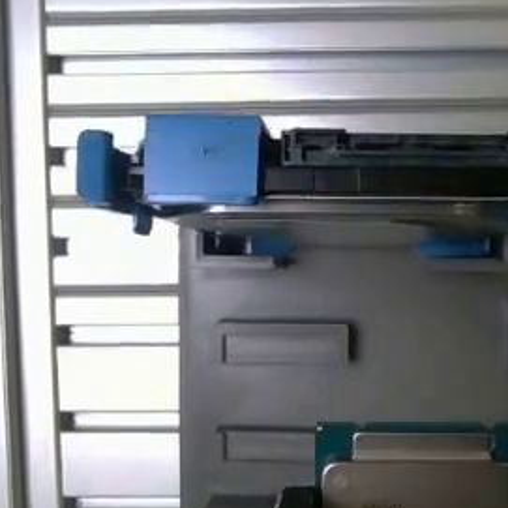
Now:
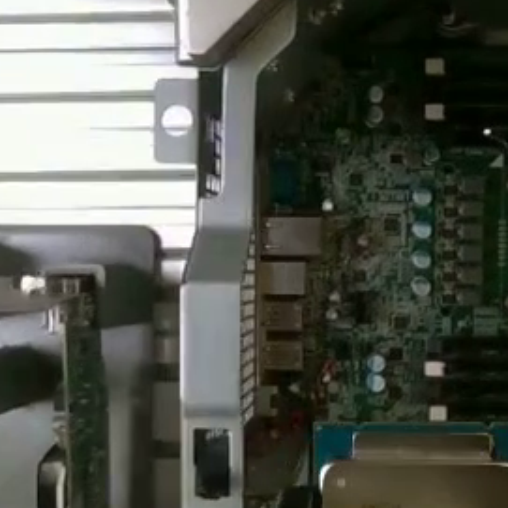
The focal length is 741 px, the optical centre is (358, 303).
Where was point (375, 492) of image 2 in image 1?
moved
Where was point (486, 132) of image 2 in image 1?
out of view
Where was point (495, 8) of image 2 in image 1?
out of view
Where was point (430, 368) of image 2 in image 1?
out of view
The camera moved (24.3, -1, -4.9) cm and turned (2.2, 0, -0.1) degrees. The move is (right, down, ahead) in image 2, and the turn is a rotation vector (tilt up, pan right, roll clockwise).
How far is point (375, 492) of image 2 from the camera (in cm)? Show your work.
Same point in image 1: it moved, so can't triangulate
Depth ≈ 13.6 cm
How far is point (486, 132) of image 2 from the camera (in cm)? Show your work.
Same point in image 1: out of view, so can't triangulate
Depth ≈ 34.7 cm
